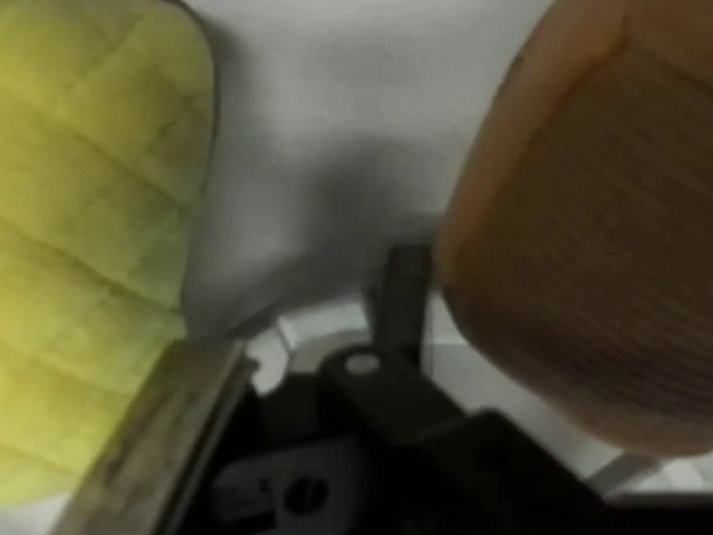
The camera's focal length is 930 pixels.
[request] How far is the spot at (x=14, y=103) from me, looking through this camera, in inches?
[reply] 5.2
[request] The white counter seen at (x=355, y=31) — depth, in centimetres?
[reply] 17.3
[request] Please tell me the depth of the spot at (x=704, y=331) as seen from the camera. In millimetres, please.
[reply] 114
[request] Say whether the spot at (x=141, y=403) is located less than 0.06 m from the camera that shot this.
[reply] Nope.
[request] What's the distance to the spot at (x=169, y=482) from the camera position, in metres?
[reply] 0.101
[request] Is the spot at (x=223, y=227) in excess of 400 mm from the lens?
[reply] Nope.
